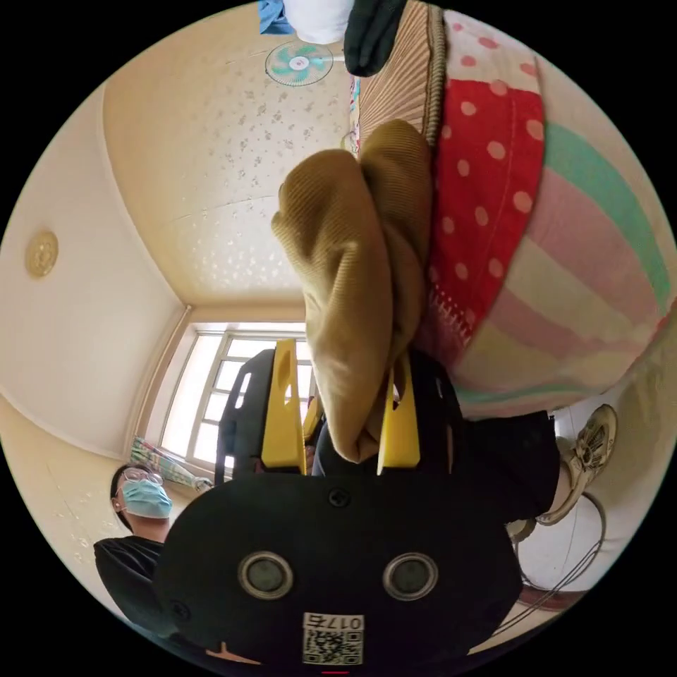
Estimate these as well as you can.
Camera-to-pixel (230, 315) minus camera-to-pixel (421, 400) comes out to 2.178 m.
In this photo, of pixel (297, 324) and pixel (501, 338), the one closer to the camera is pixel (501, 338).
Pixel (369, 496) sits 0.044 m from the camera.
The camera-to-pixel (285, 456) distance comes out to 0.060 m.
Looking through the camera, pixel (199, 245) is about 1.577 m away.
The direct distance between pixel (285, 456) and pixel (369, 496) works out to 0.031 m.
